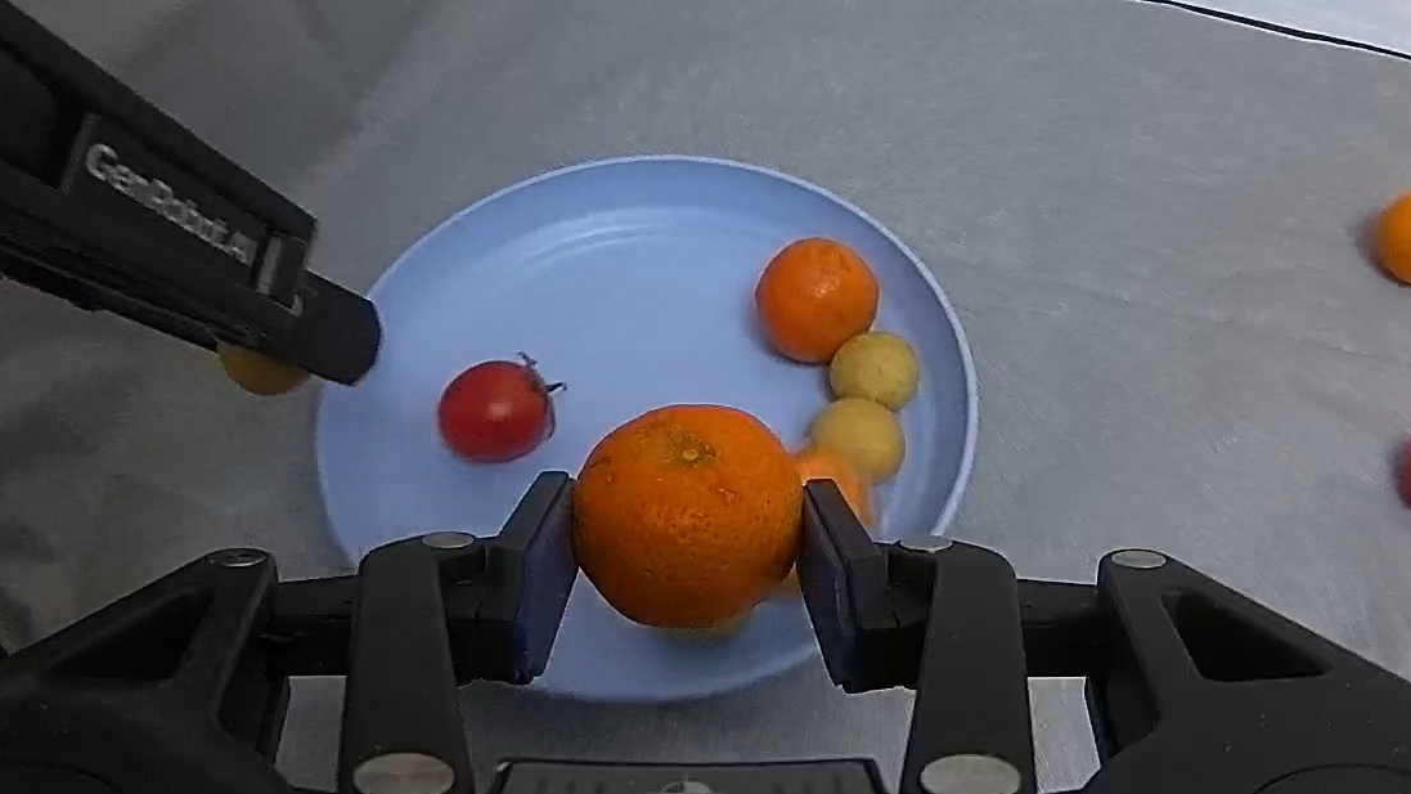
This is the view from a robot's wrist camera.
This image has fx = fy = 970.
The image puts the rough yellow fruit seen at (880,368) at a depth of 28 centimetres.
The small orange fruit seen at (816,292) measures 4 centimetres across.
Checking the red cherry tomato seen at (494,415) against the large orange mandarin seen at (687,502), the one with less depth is the large orange mandarin.
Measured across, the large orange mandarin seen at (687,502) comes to 3 centimetres.
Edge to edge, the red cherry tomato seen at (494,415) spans 3 centimetres.
